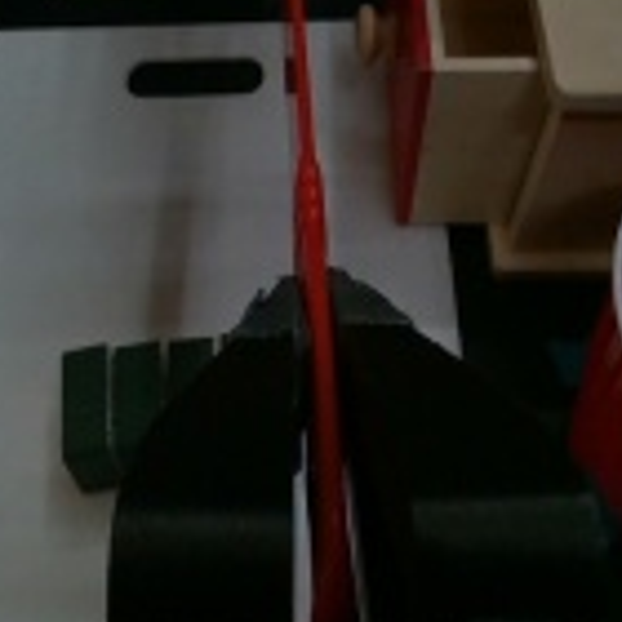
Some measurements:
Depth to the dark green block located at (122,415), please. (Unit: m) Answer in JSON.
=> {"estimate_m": 0.293}
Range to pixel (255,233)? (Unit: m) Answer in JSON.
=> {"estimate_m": 0.370}
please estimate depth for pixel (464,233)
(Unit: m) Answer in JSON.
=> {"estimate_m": 0.376}
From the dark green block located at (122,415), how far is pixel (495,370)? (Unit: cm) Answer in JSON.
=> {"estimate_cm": 17.9}
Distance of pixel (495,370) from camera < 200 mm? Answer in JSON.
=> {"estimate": false}
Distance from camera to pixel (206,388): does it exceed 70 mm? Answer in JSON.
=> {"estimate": true}
